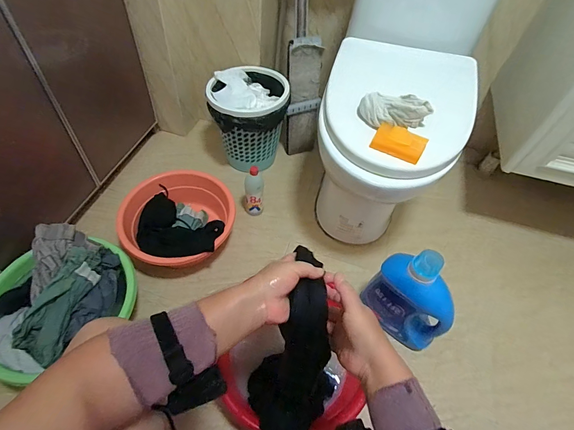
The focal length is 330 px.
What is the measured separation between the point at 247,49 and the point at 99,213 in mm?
733

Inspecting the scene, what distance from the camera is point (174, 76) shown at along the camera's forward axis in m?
1.102

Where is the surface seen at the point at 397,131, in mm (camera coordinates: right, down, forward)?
(220, -170, 683)

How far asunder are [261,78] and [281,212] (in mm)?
479

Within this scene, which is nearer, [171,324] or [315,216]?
[171,324]

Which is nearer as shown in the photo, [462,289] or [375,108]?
[375,108]

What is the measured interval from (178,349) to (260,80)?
3.299ft

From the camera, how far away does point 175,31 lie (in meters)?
1.026

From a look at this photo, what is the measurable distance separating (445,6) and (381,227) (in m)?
0.603

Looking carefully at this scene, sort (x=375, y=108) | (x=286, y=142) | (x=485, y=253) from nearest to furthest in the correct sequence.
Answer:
(x=375, y=108)
(x=485, y=253)
(x=286, y=142)

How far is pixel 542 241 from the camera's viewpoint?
1093 mm

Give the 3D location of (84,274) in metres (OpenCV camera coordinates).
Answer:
(-0.501, 0.146, 0.755)

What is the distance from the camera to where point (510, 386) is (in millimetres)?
848

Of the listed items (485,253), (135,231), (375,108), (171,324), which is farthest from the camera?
(485,253)

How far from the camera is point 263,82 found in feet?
3.747

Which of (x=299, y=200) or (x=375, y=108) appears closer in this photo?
(x=375, y=108)

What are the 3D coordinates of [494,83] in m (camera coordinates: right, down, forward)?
(0.655, -0.421, 1.109)

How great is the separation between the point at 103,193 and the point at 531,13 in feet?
4.630

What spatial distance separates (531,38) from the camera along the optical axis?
970 millimetres

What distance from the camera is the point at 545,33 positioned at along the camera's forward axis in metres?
0.884

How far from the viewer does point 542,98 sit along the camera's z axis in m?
0.818

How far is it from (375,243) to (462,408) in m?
0.464

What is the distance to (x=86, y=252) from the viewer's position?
77.6 centimetres
